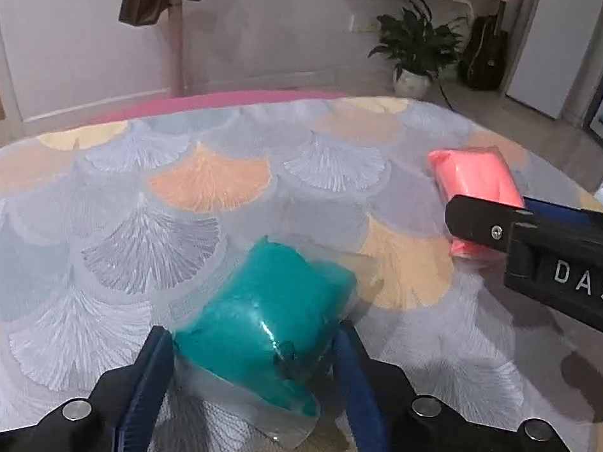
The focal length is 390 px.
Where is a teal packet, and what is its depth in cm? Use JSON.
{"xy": [266, 331], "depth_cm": 10.8}
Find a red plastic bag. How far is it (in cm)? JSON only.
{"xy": [475, 172], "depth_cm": 17.3}
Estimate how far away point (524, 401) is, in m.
0.125
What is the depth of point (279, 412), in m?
0.114
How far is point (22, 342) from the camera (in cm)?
12.5
